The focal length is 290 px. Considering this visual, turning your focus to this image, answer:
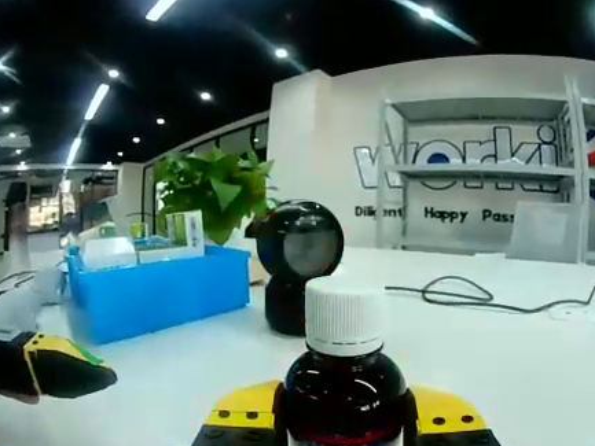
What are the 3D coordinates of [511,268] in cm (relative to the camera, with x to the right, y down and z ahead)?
(52.5, 10.5, 57.0)

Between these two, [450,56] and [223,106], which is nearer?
[450,56]

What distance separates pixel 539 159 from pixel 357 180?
1.798 meters

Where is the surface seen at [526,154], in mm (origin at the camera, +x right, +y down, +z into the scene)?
(1893, -649, 1853)

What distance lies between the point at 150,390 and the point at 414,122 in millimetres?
2844

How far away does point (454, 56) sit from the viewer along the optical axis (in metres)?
2.237

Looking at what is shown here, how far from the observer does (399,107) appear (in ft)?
7.183

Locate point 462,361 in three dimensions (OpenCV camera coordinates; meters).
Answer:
(0.137, 0.119, 0.198)

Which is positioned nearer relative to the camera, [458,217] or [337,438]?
[337,438]

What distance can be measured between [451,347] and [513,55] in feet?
9.792

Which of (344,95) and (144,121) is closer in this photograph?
(344,95)

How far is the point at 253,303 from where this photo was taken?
0.395m

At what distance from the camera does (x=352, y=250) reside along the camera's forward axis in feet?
3.210

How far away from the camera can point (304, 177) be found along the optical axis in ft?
10.165

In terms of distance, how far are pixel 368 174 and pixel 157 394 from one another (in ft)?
9.420

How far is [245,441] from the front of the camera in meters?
0.062

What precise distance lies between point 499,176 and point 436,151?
672 mm

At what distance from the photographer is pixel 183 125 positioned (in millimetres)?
5123

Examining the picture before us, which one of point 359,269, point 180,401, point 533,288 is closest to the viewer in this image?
point 180,401

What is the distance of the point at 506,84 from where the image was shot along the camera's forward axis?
191.4cm

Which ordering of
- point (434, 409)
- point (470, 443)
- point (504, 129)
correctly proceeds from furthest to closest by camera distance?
point (504, 129)
point (434, 409)
point (470, 443)

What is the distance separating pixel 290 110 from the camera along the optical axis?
3.259 metres

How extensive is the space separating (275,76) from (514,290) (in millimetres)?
3802
